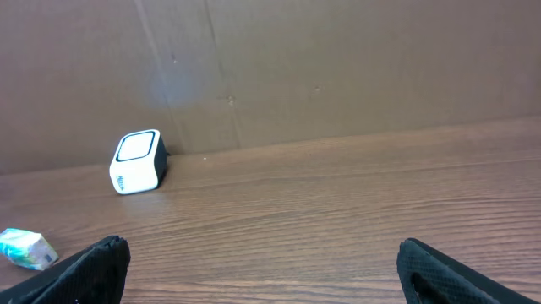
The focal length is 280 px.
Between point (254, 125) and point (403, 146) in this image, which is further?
point (254, 125)

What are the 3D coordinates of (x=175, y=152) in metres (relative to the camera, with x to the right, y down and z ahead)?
(-0.234, 0.004, 0.693)

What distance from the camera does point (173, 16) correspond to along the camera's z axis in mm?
555

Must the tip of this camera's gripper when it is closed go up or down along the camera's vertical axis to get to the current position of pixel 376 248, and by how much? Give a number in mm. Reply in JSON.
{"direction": "down", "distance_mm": 79}

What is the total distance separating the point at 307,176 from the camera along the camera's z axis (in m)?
0.492

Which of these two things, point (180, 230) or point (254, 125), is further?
point (254, 125)

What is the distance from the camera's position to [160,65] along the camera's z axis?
603 millimetres

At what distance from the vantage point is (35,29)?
0.607 m

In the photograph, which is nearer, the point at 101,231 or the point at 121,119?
the point at 101,231

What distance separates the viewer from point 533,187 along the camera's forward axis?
0.362 m

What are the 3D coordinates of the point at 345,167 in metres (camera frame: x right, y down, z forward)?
(0.139, 0.030, 0.493)

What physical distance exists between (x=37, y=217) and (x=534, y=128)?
3.131ft

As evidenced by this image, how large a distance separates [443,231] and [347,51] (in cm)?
37.0

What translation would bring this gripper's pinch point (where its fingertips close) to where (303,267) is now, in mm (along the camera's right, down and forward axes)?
(40, 99, 218)

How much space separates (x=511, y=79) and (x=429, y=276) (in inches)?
25.33

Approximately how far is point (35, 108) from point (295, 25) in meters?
0.682

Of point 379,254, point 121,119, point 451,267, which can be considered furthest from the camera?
point 121,119

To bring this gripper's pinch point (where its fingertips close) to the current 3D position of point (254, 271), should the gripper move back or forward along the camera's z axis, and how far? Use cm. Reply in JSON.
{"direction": "forward", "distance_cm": 22.5}

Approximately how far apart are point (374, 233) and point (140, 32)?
587mm

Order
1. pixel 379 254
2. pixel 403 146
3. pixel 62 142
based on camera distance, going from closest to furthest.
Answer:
pixel 379 254 → pixel 403 146 → pixel 62 142

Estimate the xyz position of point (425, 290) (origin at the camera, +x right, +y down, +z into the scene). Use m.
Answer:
(0.047, 0.041, 0.081)

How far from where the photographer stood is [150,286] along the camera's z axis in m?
0.327

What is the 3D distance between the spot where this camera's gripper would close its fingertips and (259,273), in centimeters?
24.6

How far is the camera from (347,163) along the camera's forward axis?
507 millimetres

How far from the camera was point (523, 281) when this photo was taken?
254mm

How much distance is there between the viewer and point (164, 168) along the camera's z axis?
1.969 feet

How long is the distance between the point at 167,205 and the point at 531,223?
0.510 m
